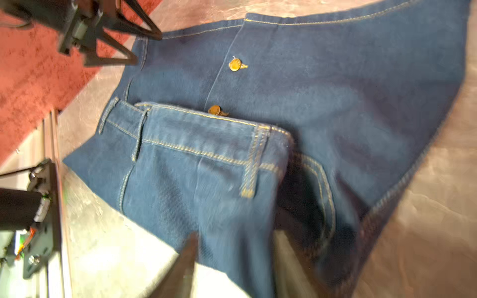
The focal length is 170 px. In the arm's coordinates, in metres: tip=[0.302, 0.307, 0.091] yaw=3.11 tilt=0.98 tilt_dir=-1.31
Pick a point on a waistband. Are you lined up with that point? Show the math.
Waistband: at (250, 145)
Going straight down, the gripper lands at: (254, 239)
Error right in the image ≈ 0.001 m
Error up in the image ≈ 0.070 m
Image right, in the arm's axes = (cos(yaw), sin(yaw)) = (cos(3.11), sin(3.11)) = (-1.000, 0.032)
Image up, in the arm's axes = (-sin(yaw), cos(yaw)) = (-0.032, -1.000)
Move = error right × image right + error up × image up = 0.001 × (-1.000, 0.032) + 0.070 × (-0.032, -1.000) = (-0.003, -0.070) m
Target = tip + move = (0.302, 0.307) + (-0.003, -0.070) = (0.299, 0.237) m
Distance to move = √((-0.003)² + (-0.070)²) = 0.070 m
Lined up (within 0.02 m)? 0.070 ≥ 0.02, so no
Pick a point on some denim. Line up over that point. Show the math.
Denim: at (338, 101)
Going straight down, the gripper lands at: (254, 239)
Error right in the image ≈ 0.083 m
Error up in the image ≈ 0.113 m
Image right, in the arm's axes = (cos(yaw), sin(yaw)) = (cos(3.11), sin(3.11)) = (-1.000, 0.032)
Image up, in the arm's axes = (-sin(yaw), cos(yaw)) = (-0.032, -1.000)
Move = error right × image right + error up × image up = 0.083 × (-1.000, 0.032) + 0.113 × (-0.032, -1.000) = (-0.087, -0.110) m
Target = tip + move = (0.302, 0.307) + (-0.087, -0.110) = (0.215, 0.197) m
Distance to move = √((-0.087)² + (-0.110)²) = 0.140 m
Lined up before the move (within 0.02 m)? 0.140 ≥ 0.02, so no
